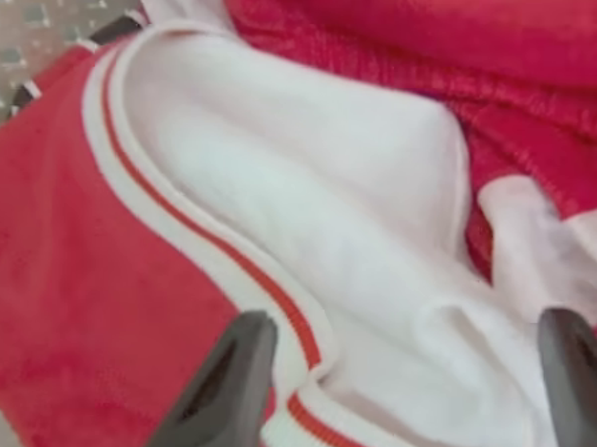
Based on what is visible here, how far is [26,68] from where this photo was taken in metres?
0.196

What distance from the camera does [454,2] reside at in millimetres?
120

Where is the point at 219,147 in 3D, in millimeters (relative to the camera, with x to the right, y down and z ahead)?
(-15, -15, 134)

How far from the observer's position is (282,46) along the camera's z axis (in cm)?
14.8

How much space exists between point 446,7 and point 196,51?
2.17 inches

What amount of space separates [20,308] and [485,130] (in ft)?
0.372

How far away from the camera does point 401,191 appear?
0.135 meters

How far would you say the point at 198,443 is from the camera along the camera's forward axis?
0.078m

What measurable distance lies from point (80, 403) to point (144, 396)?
2.1 centimetres

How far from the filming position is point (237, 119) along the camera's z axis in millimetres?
144

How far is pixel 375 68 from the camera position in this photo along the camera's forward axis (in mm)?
141

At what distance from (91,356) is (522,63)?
0.111m

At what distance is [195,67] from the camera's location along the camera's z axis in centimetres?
14.6

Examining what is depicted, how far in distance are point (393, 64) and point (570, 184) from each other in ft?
0.147

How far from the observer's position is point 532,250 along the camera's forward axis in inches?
4.95

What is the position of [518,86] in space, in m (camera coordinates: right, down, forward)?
(0.045, -0.028, 0.131)

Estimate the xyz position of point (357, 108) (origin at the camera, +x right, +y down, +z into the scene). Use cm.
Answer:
(1.3, -2.4, 13.8)
